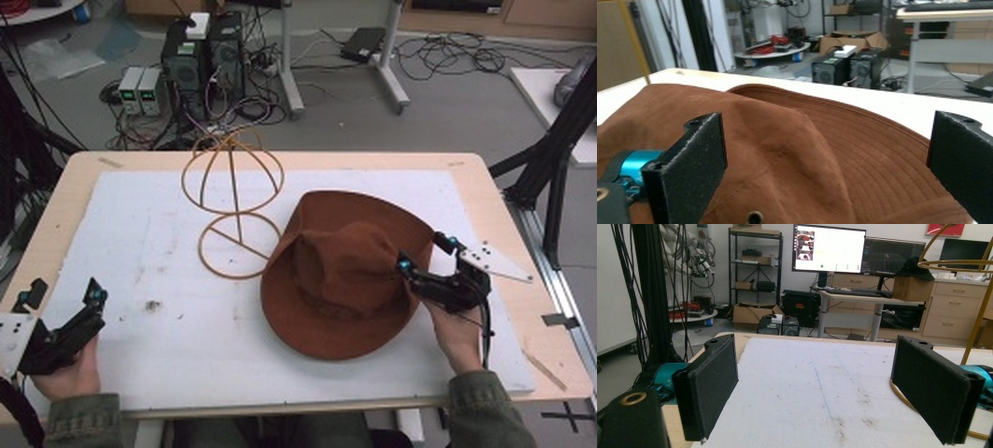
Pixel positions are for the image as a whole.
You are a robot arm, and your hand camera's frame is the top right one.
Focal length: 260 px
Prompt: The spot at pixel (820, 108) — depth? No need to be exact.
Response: Approx. 30 cm.

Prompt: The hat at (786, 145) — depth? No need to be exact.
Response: Approx. 16 cm.

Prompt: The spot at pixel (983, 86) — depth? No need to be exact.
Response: Approx. 185 cm.

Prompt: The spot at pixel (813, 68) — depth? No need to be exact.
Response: Approx. 167 cm.

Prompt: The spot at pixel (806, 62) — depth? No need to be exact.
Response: Approx. 309 cm.

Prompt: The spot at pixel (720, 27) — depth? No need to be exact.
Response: Approx. 264 cm.

